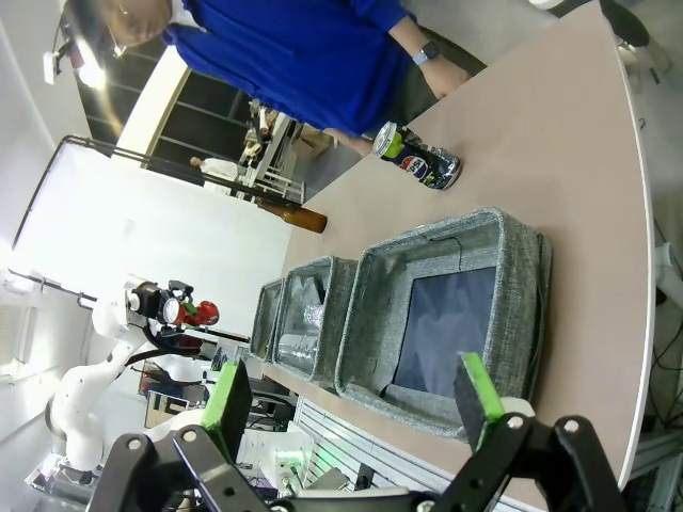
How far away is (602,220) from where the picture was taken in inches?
12.33

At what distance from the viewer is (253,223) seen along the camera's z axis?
238.6 centimetres

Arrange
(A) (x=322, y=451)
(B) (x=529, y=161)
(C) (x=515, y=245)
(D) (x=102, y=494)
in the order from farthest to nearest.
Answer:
(A) (x=322, y=451) → (B) (x=529, y=161) → (C) (x=515, y=245) → (D) (x=102, y=494)

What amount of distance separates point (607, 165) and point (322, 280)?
0.623m

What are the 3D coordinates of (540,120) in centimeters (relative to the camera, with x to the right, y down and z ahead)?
(24.7, -17.9, 41.7)

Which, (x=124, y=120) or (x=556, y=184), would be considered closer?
(x=556, y=184)

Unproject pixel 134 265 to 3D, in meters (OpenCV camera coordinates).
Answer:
(-1.165, 0.007, 1.970)

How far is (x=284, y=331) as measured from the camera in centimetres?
87.3

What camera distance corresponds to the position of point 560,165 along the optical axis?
1.233 feet

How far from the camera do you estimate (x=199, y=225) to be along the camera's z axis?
2.213m

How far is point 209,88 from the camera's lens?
4.590 m

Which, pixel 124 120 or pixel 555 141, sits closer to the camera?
pixel 555 141

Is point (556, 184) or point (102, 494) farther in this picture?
point (556, 184)

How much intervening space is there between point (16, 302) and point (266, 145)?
3.411 metres

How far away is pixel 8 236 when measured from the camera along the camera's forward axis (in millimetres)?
2218

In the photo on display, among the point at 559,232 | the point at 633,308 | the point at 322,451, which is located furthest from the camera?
the point at 322,451

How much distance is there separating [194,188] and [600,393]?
2377 millimetres

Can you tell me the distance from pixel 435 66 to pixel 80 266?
2.017 m

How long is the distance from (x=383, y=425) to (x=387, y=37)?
753 millimetres

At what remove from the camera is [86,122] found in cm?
340.8

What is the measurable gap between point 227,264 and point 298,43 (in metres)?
1.687

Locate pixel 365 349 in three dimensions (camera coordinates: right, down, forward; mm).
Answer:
(35, 128, 571)

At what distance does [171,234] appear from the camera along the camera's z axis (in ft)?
6.959
